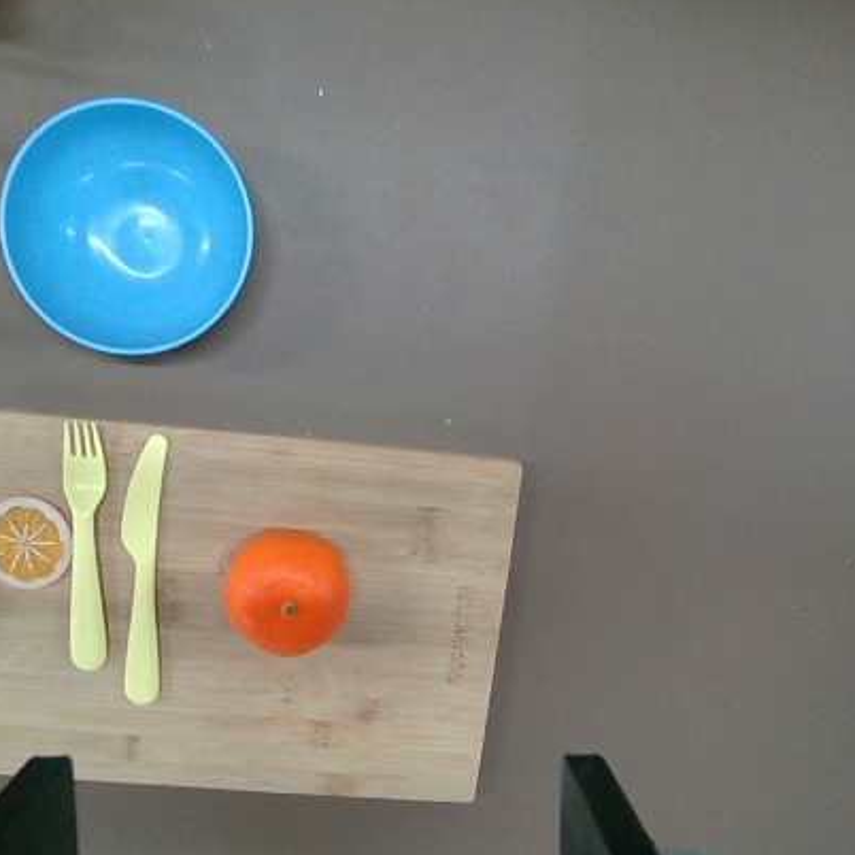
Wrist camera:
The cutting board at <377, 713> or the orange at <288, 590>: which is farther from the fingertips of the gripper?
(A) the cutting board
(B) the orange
(A) the cutting board

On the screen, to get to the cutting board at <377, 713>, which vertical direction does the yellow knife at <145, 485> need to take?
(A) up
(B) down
(B) down

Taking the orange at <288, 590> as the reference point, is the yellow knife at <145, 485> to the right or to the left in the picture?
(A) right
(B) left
(B) left

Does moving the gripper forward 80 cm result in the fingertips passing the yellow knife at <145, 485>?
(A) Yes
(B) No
(A) Yes

